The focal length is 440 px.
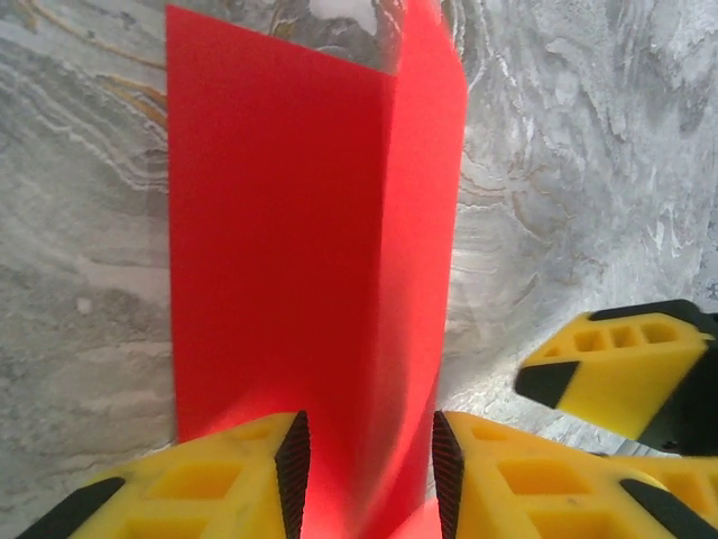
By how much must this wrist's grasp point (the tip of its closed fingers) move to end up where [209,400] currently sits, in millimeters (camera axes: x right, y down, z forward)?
(-36, -6, 6)

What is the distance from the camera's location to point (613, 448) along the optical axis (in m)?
0.386

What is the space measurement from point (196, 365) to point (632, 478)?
0.269ft

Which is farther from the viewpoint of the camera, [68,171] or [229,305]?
[229,305]

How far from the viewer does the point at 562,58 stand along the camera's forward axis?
189 mm

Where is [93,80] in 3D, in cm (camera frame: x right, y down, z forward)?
(-4.6, -3.2, 7.3)

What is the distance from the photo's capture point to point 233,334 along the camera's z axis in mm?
99

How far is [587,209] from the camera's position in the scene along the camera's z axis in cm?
24.0

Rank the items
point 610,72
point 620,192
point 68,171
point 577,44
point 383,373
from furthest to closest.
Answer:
1. point 620,192
2. point 610,72
3. point 577,44
4. point 383,373
5. point 68,171

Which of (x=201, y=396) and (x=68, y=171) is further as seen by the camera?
(x=201, y=396)

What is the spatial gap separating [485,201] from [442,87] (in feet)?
0.157

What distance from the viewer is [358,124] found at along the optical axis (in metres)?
0.111

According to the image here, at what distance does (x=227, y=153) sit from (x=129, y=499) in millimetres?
64

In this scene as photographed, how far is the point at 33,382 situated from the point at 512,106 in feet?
0.547

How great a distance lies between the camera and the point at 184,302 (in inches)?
3.58

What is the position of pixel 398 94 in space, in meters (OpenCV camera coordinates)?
(0.009, -0.048, 0.121)

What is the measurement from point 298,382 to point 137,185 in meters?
0.061

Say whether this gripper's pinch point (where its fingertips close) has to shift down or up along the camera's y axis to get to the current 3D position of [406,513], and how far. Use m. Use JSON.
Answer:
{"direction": "down", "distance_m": 0.060}

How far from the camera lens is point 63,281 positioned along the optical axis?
75mm

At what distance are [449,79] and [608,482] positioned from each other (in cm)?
11.7

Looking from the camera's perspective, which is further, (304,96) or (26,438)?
(304,96)

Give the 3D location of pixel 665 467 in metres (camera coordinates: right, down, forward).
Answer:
(0.086, 0.056, 0.124)

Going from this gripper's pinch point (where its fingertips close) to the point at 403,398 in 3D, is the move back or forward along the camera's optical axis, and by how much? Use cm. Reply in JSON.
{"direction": "forward", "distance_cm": 5.8}

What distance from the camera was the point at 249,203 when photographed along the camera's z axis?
96mm

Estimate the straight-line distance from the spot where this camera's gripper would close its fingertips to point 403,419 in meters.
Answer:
0.065

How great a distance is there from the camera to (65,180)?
73 mm

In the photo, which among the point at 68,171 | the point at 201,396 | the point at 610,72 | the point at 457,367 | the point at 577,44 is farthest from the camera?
the point at 610,72
